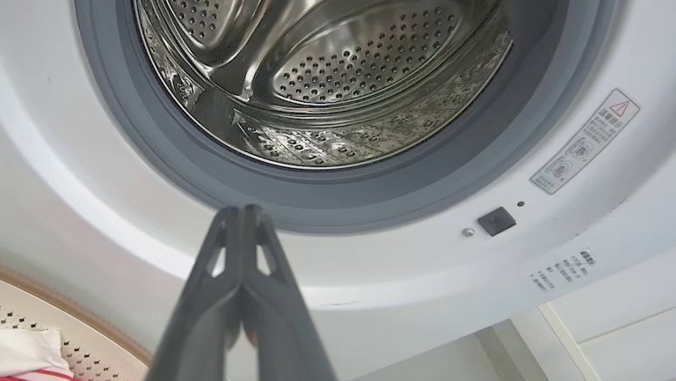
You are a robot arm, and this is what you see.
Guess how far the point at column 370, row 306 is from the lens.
422 mm

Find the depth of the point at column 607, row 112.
331 mm

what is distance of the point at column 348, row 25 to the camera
685 mm

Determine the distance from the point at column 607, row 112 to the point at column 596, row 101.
13 mm

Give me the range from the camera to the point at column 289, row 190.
404 mm

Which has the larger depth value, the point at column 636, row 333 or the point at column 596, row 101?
The point at column 636, row 333

